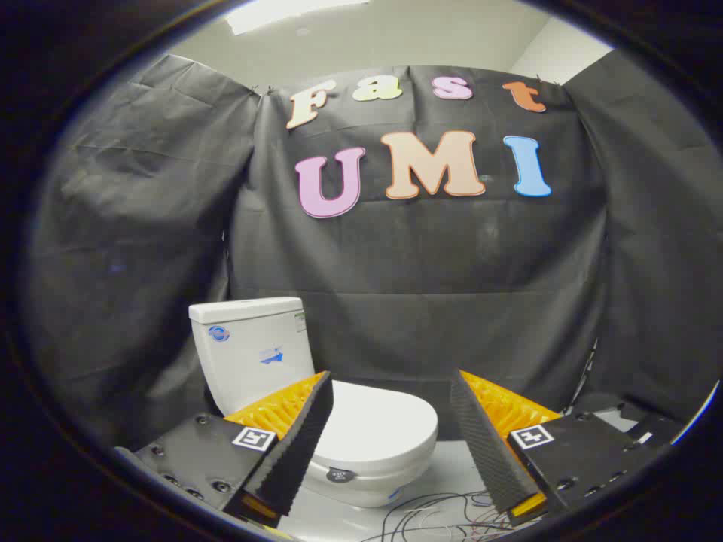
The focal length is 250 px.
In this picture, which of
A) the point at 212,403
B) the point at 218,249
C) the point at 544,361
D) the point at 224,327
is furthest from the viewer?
the point at 218,249

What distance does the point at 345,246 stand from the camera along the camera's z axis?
2.875ft

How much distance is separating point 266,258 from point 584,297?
4.106ft

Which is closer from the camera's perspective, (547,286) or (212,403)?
(212,403)

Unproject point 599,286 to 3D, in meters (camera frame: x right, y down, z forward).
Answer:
(0.903, 0.056, 0.613)

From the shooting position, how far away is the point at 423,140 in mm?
760

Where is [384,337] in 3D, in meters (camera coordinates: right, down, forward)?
(0.076, 0.265, 0.827)

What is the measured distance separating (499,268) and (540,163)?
20.00 inches

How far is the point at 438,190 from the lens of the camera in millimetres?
765

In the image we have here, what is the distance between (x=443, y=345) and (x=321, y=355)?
45.6cm

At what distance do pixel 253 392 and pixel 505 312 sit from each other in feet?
2.750

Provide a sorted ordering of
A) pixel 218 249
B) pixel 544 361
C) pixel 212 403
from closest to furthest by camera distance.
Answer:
pixel 212 403 → pixel 544 361 → pixel 218 249

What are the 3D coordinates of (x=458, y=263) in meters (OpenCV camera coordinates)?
(0.320, -0.029, 0.776)

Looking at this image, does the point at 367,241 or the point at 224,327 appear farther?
the point at 367,241

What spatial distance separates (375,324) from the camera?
837 millimetres

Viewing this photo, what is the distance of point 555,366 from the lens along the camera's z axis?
0.641 m

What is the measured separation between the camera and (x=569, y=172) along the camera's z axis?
0.627m

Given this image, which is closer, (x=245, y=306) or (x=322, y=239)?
(x=245, y=306)

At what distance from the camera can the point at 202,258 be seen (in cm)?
83.3

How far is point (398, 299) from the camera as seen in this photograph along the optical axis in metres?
0.825

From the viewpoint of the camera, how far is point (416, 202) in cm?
80.1

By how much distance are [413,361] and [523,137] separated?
42.54 inches

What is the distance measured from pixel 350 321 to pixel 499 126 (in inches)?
41.05
